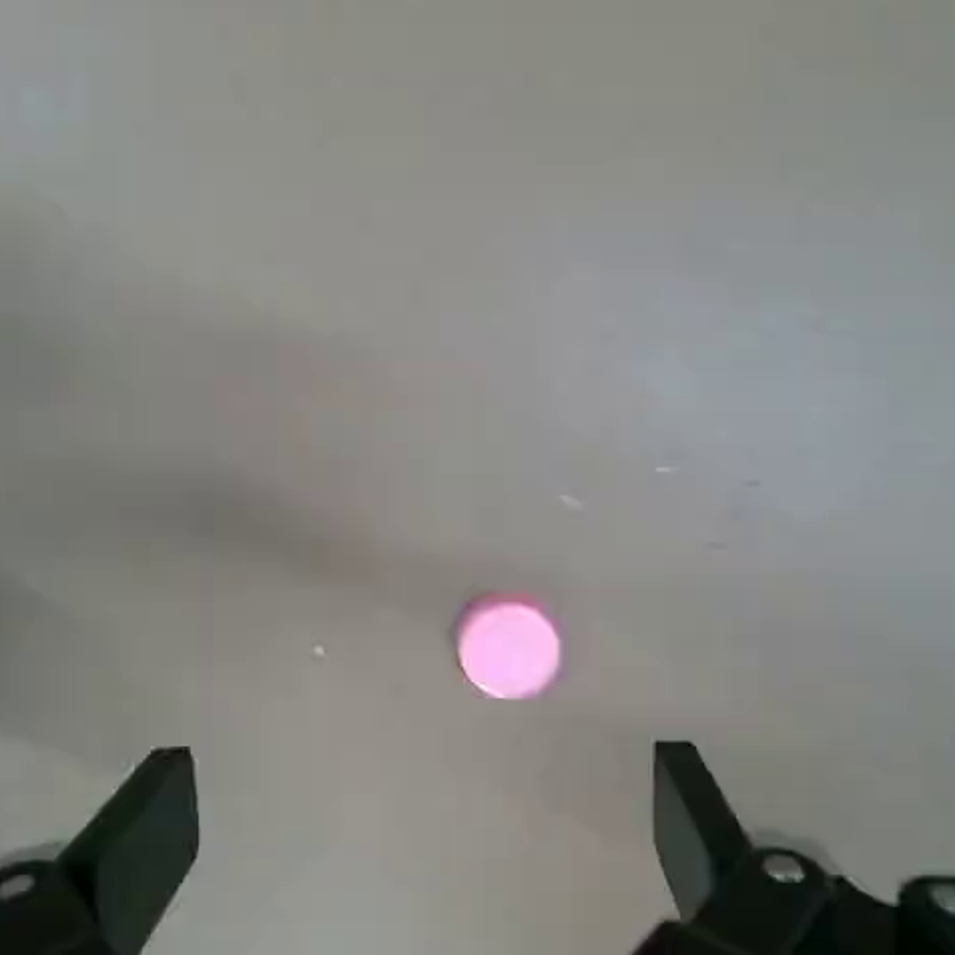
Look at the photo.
The pink cap is on the left or the right of the end effector? -> Right!
In the approach direction, what's the distance between the fingertips and the pink cap? -> 0.151 m in the pointing direction.
